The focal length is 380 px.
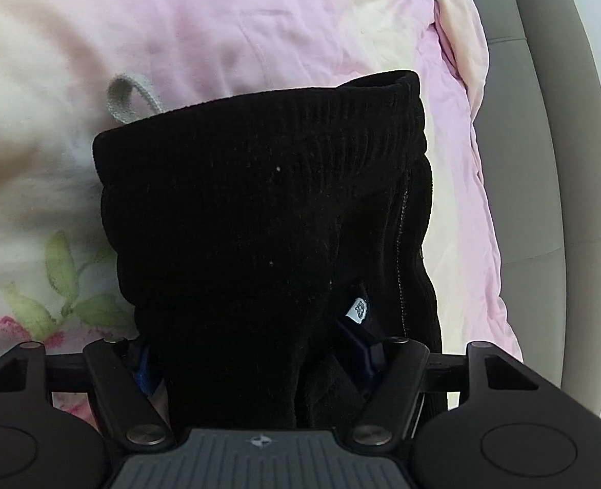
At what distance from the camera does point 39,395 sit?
6.2 cm

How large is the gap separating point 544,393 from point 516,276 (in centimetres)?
112.3

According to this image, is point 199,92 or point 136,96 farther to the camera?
point 199,92

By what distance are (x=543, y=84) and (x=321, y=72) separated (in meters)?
1.014

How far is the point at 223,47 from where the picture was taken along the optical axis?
155 millimetres

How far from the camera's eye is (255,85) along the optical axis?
0.173 metres

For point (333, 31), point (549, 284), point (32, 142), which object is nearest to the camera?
point (32, 142)

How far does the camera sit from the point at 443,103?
0.571 meters

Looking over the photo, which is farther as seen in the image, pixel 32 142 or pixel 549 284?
pixel 549 284

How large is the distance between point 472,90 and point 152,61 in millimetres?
716

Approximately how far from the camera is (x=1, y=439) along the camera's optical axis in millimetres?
46

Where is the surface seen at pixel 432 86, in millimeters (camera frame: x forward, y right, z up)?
(535, 207, 239)

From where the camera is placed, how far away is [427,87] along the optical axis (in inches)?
20.18

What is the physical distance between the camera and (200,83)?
0.144 meters

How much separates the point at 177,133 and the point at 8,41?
0.209 ft

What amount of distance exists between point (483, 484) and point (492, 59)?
1103 mm

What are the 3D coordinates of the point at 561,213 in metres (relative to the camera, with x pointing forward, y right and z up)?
(0.970, 0.798, 0.087)

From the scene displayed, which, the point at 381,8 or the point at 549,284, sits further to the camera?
the point at 549,284

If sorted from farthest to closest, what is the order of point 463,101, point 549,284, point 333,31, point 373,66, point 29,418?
point 549,284 → point 463,101 → point 373,66 → point 333,31 → point 29,418

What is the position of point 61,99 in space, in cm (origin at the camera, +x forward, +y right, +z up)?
(9.3, -7.1, 4.3)

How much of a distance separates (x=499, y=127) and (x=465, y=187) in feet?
1.446

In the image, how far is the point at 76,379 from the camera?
0.265ft

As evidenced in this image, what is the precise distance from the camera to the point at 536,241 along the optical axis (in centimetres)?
98.8
